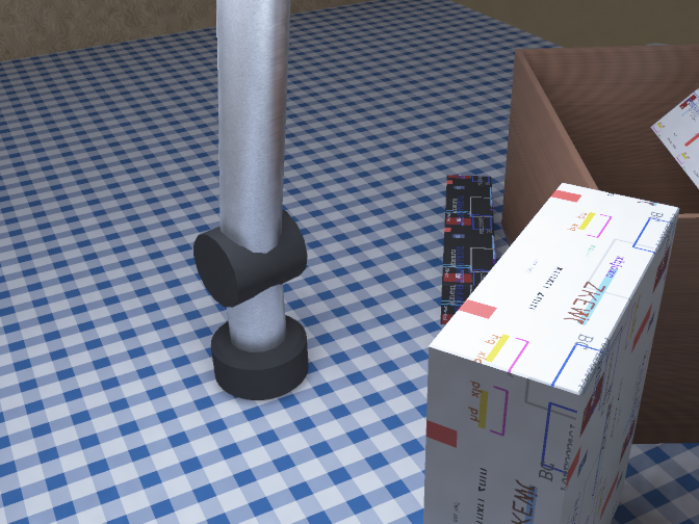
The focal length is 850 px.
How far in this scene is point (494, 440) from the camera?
13.14 inches

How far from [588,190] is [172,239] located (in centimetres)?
47.3

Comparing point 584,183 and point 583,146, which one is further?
point 583,146

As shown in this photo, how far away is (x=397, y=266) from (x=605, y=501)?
0.338 m

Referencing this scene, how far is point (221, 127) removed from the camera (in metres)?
0.507

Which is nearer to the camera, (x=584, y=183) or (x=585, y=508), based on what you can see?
(x=585, y=508)

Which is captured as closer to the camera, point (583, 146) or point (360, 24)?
point (583, 146)

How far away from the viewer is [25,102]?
3.688ft

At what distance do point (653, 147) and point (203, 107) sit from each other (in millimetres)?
570

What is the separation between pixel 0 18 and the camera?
1.243 metres

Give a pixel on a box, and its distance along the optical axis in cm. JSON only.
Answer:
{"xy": [548, 367], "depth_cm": 31.4}

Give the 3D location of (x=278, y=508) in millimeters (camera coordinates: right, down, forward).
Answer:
(-44, 151, 523)

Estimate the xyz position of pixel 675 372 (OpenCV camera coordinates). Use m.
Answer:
(0.203, 0.069, 0.531)

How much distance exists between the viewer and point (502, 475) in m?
0.341

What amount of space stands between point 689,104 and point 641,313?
14.78 inches

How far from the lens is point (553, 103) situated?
75.0cm

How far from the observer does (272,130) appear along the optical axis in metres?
0.502

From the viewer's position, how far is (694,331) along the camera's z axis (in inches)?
20.24
